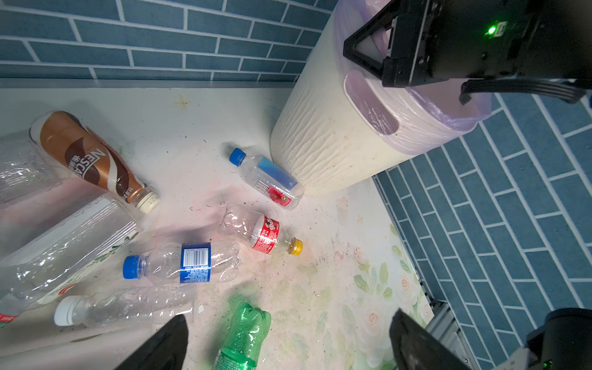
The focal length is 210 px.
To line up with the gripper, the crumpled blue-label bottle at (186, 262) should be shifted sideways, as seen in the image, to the right.
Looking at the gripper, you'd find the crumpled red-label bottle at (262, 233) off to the left in this shot.
